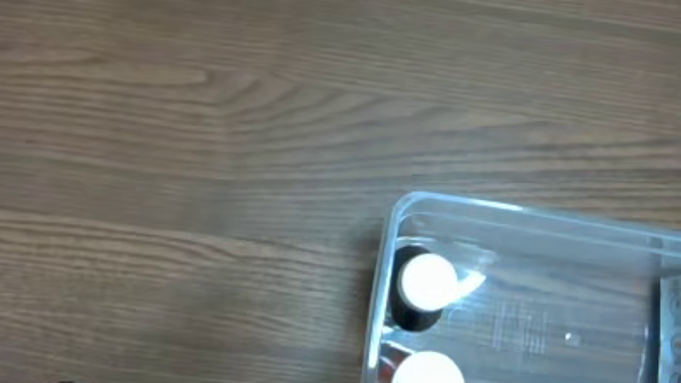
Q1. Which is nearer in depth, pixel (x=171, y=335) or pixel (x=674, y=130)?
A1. pixel (x=171, y=335)

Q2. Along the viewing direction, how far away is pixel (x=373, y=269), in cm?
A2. 40.3 cm

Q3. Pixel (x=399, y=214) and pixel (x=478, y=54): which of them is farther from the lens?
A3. pixel (x=478, y=54)

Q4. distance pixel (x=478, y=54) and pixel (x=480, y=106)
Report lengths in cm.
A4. 4.4 cm

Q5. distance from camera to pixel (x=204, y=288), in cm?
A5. 39.2 cm

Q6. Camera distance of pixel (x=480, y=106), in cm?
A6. 43.8 cm

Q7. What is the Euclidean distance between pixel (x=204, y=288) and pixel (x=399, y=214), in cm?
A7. 16.1 cm

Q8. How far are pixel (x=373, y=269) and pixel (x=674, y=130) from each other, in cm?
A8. 27.2 cm

